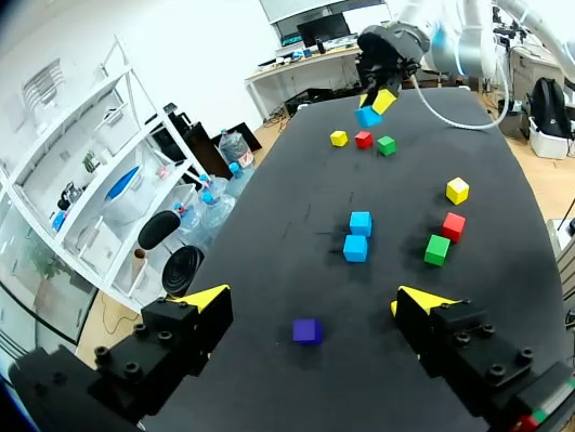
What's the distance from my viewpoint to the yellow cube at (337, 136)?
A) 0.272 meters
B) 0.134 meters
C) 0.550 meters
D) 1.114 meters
C

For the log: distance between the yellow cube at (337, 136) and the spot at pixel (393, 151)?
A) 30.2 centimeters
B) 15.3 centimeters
B

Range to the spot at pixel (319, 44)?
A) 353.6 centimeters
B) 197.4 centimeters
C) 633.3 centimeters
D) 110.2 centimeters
B

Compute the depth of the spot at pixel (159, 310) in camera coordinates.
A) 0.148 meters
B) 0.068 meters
B

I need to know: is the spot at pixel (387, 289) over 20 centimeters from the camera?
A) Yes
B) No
A

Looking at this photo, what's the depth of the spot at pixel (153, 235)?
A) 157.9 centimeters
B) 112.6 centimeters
B

